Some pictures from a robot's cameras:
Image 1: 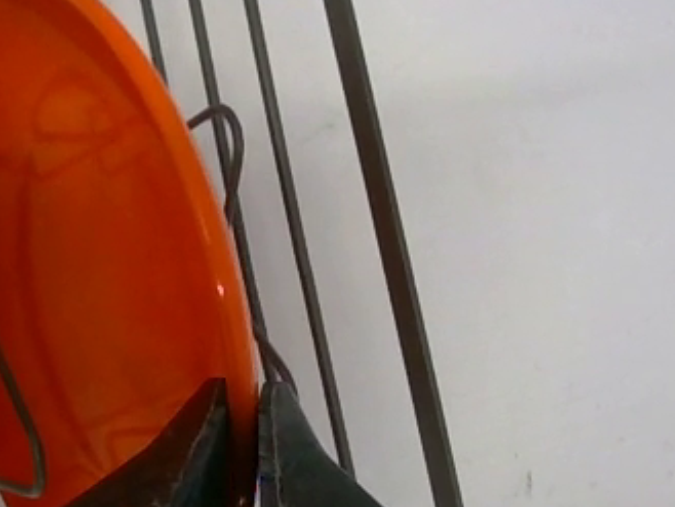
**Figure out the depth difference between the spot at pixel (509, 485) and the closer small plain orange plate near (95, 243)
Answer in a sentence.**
The distance from the camera to the spot at pixel (509, 485) exceeds that to the small plain orange plate near (95, 243) by 136 millimeters.

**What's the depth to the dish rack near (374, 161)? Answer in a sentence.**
The z-distance from the camera to the dish rack near (374, 161) is 302 millimeters.

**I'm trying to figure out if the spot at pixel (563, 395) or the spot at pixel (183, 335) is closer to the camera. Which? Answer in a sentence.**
Depth-wise, of the spot at pixel (563, 395) and the spot at pixel (183, 335), the nearer is the spot at pixel (183, 335).

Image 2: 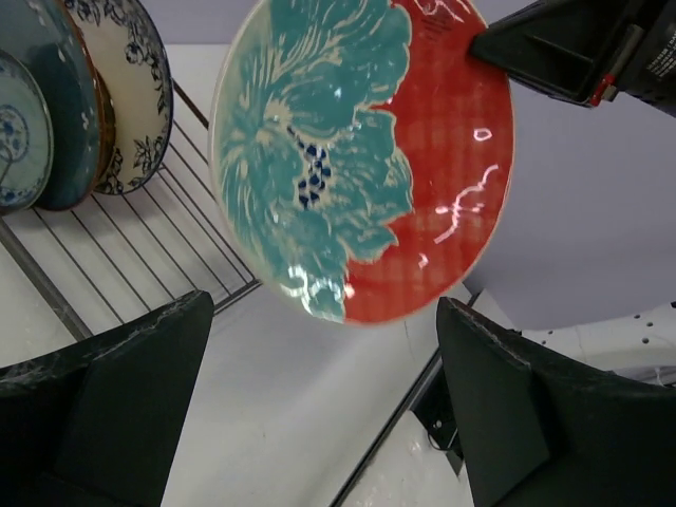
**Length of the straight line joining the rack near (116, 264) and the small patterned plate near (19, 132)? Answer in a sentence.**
A string stretched from the rack near (116, 264) to the small patterned plate near (19, 132) would measure 154 millimeters.

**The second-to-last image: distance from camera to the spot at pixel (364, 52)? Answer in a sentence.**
The range from the camera to the spot at pixel (364, 52) is 303 millimeters.

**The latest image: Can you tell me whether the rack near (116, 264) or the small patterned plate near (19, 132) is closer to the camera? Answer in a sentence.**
Of the rack near (116, 264) and the small patterned plate near (19, 132), the one in front from the camera's view is the small patterned plate.

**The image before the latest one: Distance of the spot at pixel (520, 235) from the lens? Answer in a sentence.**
The estimated depth of the spot at pixel (520, 235) from the camera is 327 millimeters.

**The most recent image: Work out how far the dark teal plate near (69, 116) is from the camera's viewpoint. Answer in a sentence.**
The dark teal plate near (69, 116) is at a depth of 369 millimeters.

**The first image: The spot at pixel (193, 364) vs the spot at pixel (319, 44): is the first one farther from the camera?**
No.

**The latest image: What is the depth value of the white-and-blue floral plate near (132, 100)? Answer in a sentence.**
From where the picture was taken, the white-and-blue floral plate near (132, 100) is about 401 millimeters away.

